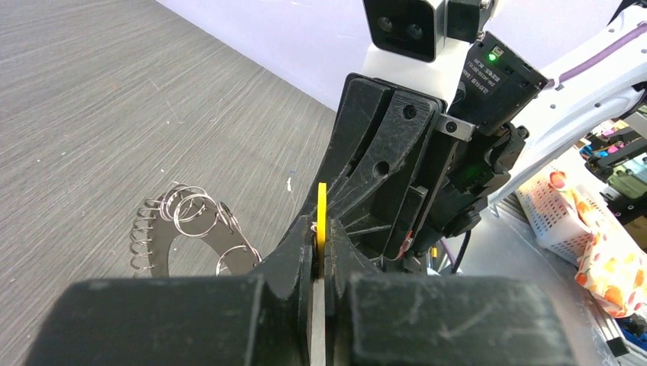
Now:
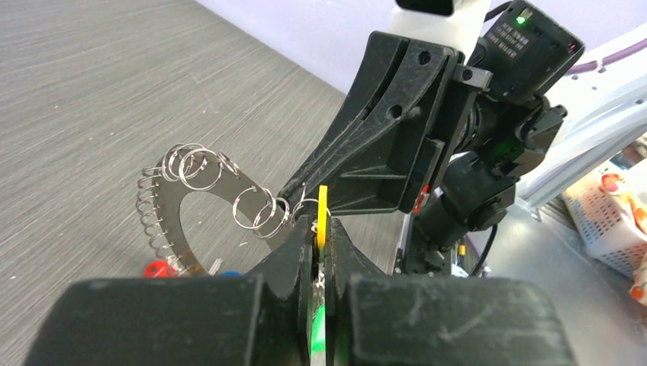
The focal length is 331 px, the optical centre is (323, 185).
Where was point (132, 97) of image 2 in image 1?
[84, 109]
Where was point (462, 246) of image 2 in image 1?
[434, 249]
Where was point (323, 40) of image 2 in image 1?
[287, 41]
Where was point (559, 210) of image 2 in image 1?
[513, 204]
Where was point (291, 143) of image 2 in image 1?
[263, 153]
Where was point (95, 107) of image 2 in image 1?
[41, 123]
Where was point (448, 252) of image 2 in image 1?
[423, 257]
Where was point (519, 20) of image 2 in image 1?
moved
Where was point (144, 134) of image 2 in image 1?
[103, 152]
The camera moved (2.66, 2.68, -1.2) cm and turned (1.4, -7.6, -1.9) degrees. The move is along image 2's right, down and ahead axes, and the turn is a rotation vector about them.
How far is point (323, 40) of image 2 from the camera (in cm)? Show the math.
Match in image 1: (287, 41)
Lens distortion: small
Without the rotation = (287, 41) rotated by (-1.4, 7.6, 1.9) degrees = (336, 51)
Parallax in x = 336 − 323 = 13 px
Pixels from centre = 336 − 323 = 13 px
Depth = (focal length × move right − pixels from centre × move ahead) / parallax = (331 × 2.66 − 13 × (-1.2)) / 13 = (880.46 − (-15.6)) / 13 = 896.06 / 13 = 68.9 cm
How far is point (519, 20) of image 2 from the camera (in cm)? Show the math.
Match in image 1: it moved, so can't triangulate
Depth by eye ≈ 22.1 cm
